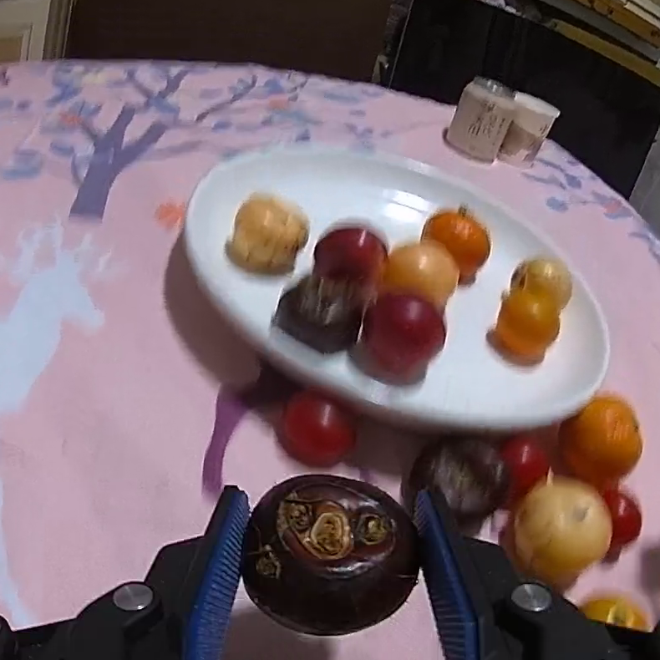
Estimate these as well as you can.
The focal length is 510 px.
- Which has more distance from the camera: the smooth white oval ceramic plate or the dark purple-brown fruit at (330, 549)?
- the smooth white oval ceramic plate
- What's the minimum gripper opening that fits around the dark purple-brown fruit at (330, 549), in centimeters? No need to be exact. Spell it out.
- four centimetres
